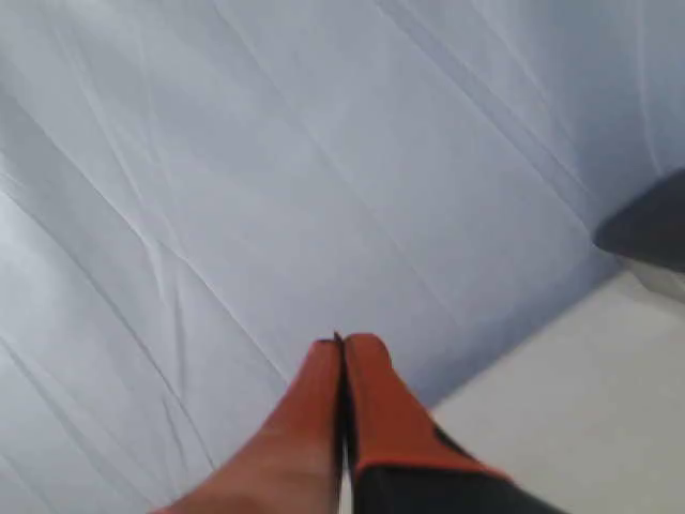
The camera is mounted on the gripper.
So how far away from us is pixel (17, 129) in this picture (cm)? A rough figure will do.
Maybe 55 cm.
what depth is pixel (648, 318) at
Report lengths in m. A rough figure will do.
The camera is 0.54 m from pixel (648, 318).
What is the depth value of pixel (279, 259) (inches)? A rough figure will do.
Close to 23 in.
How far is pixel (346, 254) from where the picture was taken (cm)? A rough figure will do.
It's roughly 60 cm from the lens.
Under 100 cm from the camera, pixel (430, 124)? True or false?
true
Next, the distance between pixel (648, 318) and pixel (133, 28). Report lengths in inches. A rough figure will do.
Best guess: 23 in.
